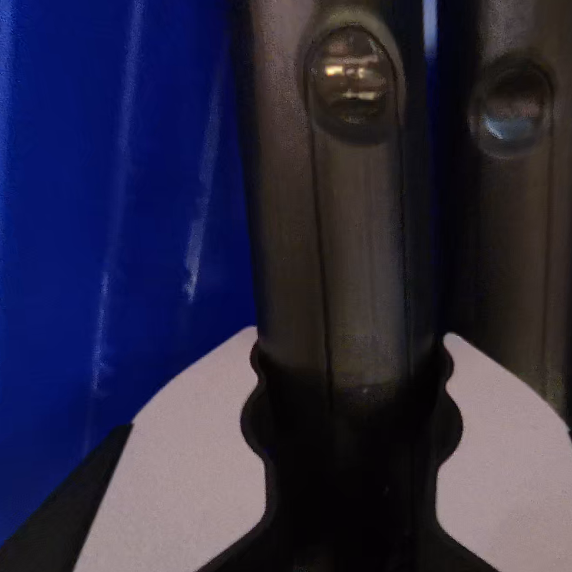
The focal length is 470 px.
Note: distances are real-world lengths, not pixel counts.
The straight-line distance between the spot at pixel x=317, y=437 and the spot at pixel x=424, y=153 is 2.5 inches.
The distance from the camera to the spot at pixel x=100, y=58 is 4.0 inches.
The spot at pixel x=180, y=482 and the spot at pixel x=19, y=150 are 2.5 inches apart.
